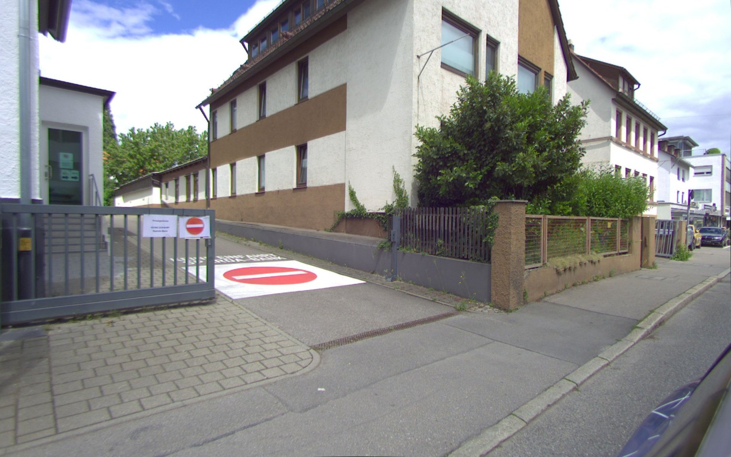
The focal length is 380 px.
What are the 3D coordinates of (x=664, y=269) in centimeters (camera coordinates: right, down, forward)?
(911, 131, 1135)

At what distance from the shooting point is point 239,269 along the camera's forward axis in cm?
851

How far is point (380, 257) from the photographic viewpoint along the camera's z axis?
8684mm

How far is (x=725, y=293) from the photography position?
332 inches

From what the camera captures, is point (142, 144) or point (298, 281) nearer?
point (298, 281)

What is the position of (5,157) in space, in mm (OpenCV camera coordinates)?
(-4182, -758, 4446)

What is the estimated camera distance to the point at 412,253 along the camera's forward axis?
26.0ft

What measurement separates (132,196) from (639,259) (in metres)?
35.3

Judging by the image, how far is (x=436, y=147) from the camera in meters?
7.75

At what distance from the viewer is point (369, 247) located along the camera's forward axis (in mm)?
8950

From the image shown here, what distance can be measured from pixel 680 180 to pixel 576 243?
47.2 metres

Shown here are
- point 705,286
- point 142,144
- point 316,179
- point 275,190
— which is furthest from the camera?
point 142,144

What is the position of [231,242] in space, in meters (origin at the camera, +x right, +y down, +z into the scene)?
(-4.43, 0.62, 13.02)

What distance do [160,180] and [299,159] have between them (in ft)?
60.7

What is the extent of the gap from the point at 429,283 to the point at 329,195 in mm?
5167

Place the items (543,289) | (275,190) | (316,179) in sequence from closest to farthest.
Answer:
(543,289)
(316,179)
(275,190)

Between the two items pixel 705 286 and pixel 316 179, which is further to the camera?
pixel 316 179

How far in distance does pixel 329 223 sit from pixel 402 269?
4.11m

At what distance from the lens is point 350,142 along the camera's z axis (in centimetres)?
1087

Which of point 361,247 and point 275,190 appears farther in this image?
point 275,190

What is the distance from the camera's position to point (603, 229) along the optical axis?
10986mm

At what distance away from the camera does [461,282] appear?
22.9 feet

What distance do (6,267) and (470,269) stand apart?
21.6ft
